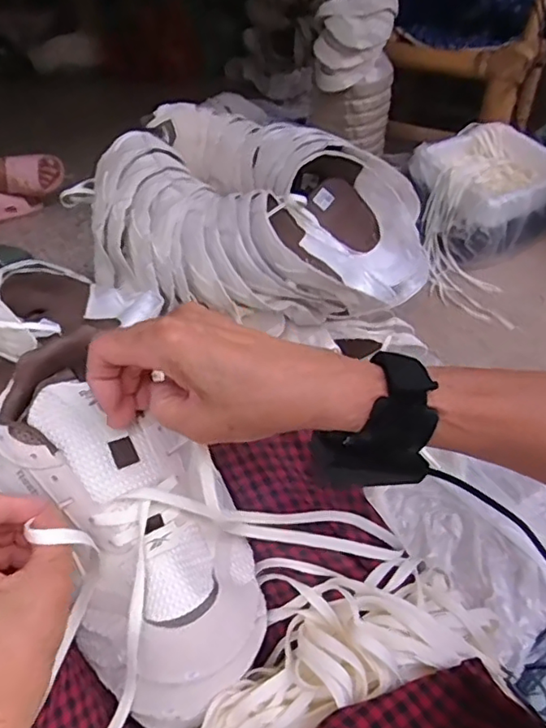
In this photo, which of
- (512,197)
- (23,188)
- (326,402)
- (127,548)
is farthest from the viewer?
(23,188)

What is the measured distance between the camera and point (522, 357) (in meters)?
1.21

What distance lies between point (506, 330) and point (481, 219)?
0.24 meters

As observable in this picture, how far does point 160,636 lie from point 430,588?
0.18m

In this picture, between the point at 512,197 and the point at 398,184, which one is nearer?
the point at 398,184

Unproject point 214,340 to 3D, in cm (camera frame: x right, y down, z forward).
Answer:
(-3.1, -1.2, 30.7)

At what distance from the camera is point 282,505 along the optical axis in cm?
41.4

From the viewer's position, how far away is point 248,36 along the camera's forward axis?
88.78 inches

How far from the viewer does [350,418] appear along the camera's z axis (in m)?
0.31

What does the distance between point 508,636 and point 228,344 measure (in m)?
0.65

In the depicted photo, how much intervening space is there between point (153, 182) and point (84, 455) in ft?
1.68

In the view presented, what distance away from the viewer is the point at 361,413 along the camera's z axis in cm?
30.5

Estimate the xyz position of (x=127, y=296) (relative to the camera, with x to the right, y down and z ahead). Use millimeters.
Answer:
(-202, -94, 812)

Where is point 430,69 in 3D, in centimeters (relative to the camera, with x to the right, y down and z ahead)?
(42.9, -80.2, 161.9)

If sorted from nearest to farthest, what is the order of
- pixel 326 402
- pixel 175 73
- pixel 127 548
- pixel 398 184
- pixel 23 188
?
1. pixel 326 402
2. pixel 127 548
3. pixel 398 184
4. pixel 23 188
5. pixel 175 73

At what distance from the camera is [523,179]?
141.2 centimetres

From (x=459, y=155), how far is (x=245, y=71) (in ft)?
3.56

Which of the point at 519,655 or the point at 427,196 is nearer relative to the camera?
the point at 519,655

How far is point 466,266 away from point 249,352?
1125 mm

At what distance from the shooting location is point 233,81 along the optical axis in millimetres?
2170

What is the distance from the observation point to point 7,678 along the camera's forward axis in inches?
10.23

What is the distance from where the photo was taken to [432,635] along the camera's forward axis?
0.36 meters

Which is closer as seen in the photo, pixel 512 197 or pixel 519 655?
pixel 519 655
